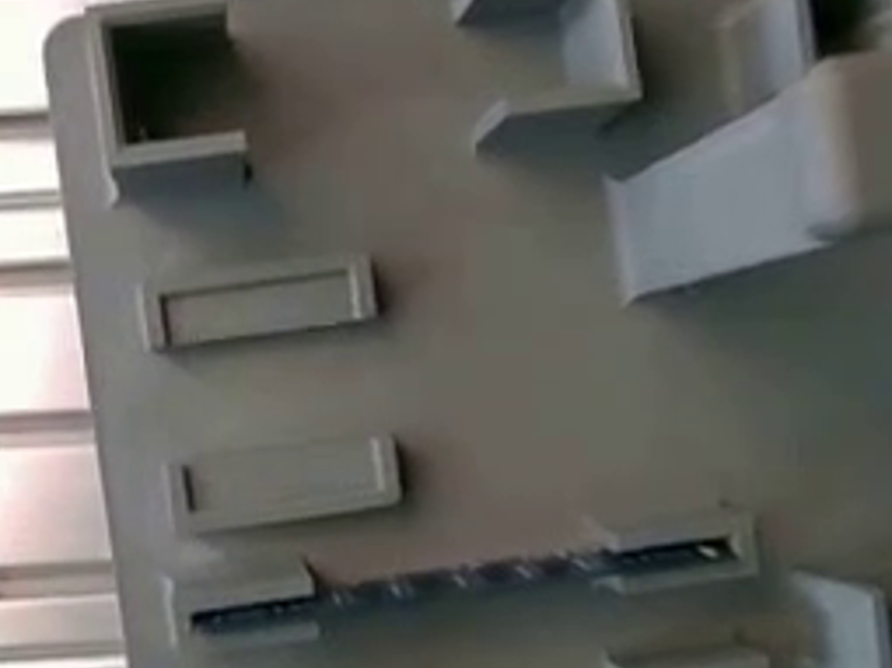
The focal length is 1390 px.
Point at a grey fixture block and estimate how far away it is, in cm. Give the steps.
Pixel: (869, 145)
Opposite edges: (780, 96), (817, 249)
Span in the image = √((817 − 780)² + (249 − 96)²) = 157 px
True span ≈ 2.7 cm
Distance = focal length × true span ÷ span in the image = 1390 × 2.7 ÷ 157 = 23.9 cm
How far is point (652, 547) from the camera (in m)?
0.345
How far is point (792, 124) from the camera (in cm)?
23.6
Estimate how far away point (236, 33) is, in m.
0.360
